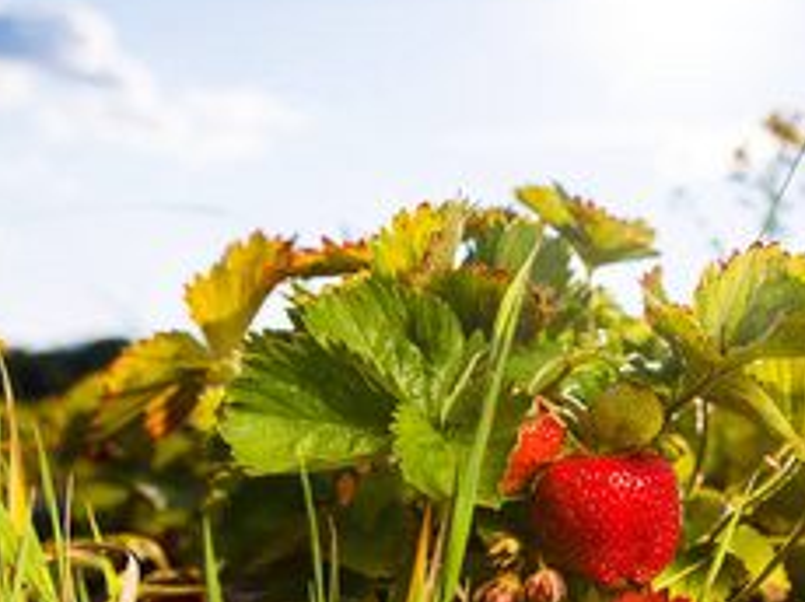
Q1. How wide should I open the fingers to get around the red ripe strawberry near column 610, row 516 (inches)?
A1. Roughly 1.4 inches.

Q2. Depth to the red ripe strawberry near column 610, row 516, please. (Unit: inches)
A2. 13.3 inches or so.

Q3. How far is the green strawberry leaf near column 775, row 313 from where the picture was taken (inches)?
A3. Somewhere near 13.5 inches.

